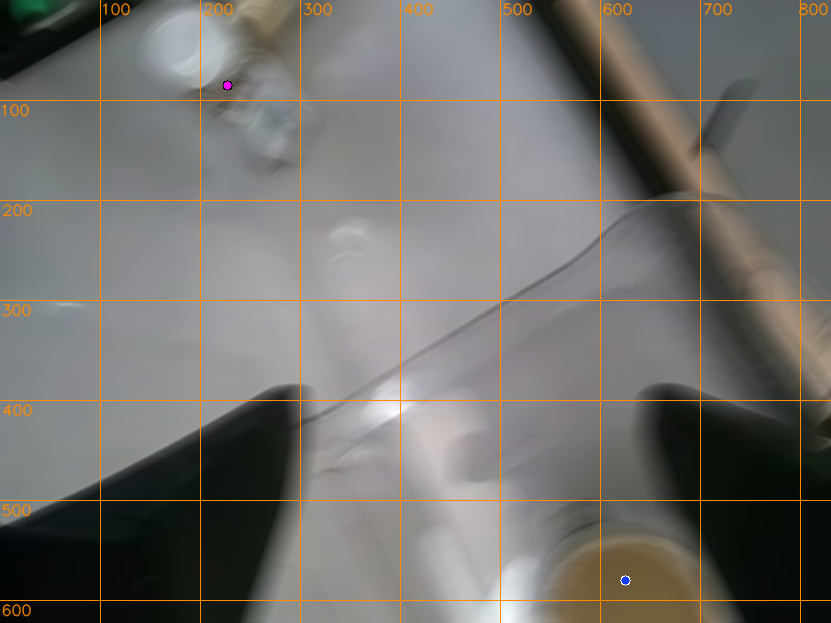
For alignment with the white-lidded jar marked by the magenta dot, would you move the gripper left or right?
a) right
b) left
b
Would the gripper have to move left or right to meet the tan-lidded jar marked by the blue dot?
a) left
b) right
b
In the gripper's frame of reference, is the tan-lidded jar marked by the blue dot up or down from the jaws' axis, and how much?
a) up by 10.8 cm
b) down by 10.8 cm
b
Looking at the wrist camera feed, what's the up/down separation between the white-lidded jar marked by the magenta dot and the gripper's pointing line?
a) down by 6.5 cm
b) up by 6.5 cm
b
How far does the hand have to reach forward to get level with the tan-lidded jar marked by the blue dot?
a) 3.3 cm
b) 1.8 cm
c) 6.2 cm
c
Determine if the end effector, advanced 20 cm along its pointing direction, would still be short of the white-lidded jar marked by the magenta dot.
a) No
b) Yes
b
